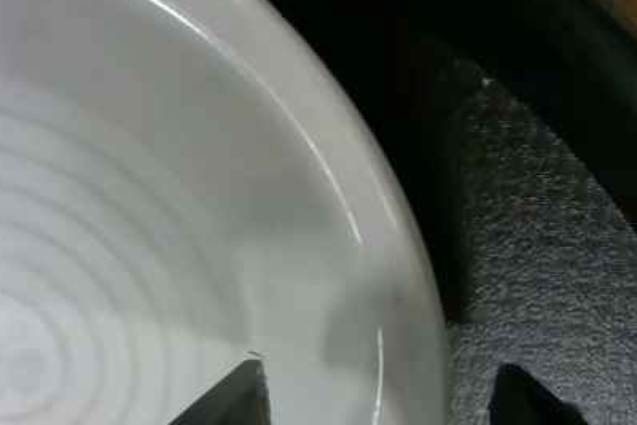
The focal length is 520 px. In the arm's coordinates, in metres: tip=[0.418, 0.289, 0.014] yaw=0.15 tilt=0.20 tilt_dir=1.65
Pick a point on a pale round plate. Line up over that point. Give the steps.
Pale round plate: pixel (145, 220)
Where the gripper would land: (377, 360)
Offset right in the picture ≈ -0.047 m
Offset up in the picture ≈ 0.027 m
Picture right, in the arm's axes = (cos(yaw), sin(yaw)) = (cos(0.15), sin(0.15)) = (0.989, 0.149)
Picture up, in the arm's axes = (-sin(yaw), cos(yaw)) = (-0.149, 0.989)
Move = offset right * picture right + offset up * picture up = -0.047 * (0.989, 0.149) + 0.027 * (-0.149, 0.989) = (-0.051, 0.020) m
New position = tip + move = (0.418, 0.289) + (-0.051, 0.020) = (0.367, 0.309) m
Length of the move = sqrt((-0.051)^2 + 0.020^2) = 0.055 m
Lined up to begin with (within 0.02 m)? 0.055 >= 0.02, so no
